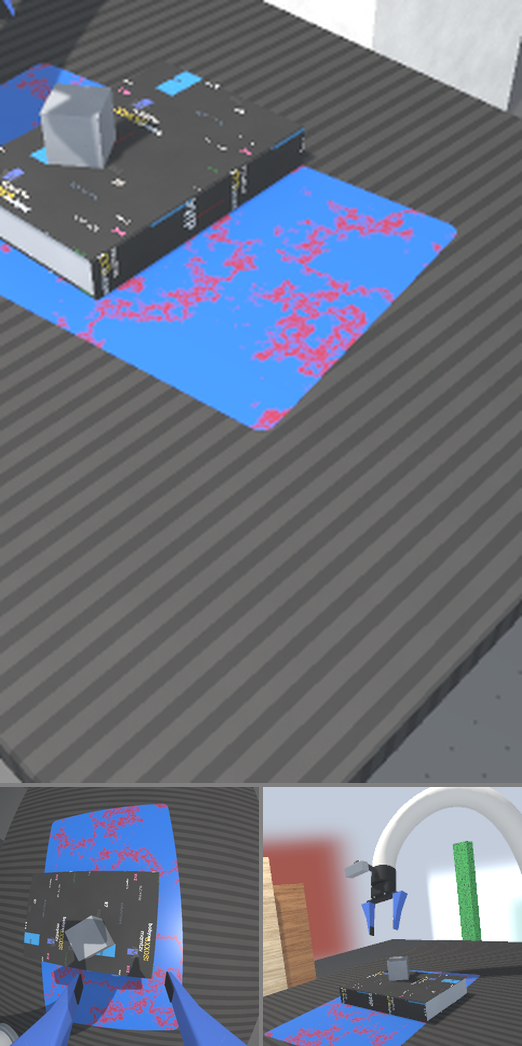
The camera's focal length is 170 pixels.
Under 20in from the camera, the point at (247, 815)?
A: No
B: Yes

B

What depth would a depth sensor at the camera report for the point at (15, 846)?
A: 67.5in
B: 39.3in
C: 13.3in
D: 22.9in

C

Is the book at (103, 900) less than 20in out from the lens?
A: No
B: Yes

B

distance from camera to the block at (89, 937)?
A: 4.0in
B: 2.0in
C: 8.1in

C

